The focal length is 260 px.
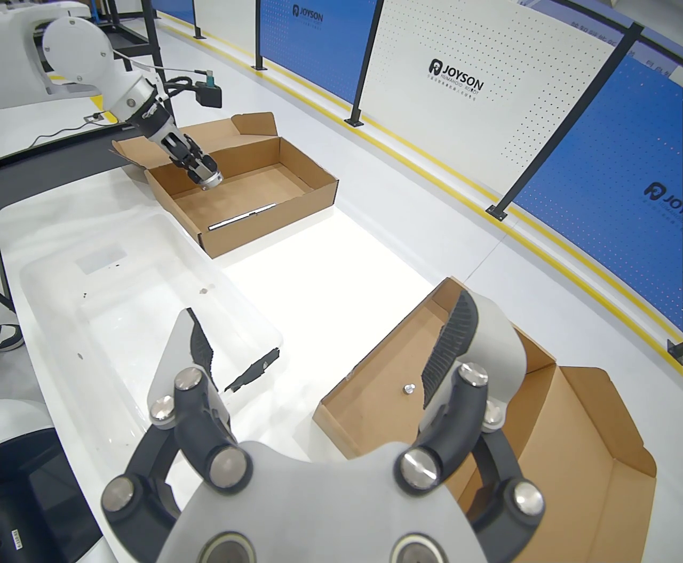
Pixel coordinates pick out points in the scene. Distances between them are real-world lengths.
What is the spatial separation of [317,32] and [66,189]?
2.07m

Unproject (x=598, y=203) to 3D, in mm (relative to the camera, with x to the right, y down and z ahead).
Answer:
(1400, -408, 1266)

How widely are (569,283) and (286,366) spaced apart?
5.812 feet

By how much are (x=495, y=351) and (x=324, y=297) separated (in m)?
0.38

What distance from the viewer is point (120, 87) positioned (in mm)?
338

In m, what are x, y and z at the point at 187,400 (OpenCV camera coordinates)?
(-0.043, 0.035, 0.074)

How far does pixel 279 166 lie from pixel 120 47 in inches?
21.29

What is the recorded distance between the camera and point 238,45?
2.24 m

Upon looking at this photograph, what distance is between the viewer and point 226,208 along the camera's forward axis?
534 millimetres

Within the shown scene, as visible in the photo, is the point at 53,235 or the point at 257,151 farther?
the point at 257,151

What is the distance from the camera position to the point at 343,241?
53.7 cm

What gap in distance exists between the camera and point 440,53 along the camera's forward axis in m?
1.37

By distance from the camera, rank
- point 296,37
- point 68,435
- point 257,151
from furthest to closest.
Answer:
1. point 296,37
2. point 257,151
3. point 68,435

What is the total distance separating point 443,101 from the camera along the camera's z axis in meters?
1.51

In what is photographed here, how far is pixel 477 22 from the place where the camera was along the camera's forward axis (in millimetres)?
1186

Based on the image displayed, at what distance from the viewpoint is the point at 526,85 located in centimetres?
120.6

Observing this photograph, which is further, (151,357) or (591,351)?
(591,351)

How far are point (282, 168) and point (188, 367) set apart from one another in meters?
0.65

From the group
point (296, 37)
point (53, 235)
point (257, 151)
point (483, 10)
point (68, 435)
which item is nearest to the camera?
point (68, 435)

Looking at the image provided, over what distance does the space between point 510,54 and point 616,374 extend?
1672mm

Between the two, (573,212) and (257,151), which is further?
(573,212)

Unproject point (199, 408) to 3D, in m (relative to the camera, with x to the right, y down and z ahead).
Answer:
(-0.039, 0.036, 0.072)

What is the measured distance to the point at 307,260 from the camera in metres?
0.49
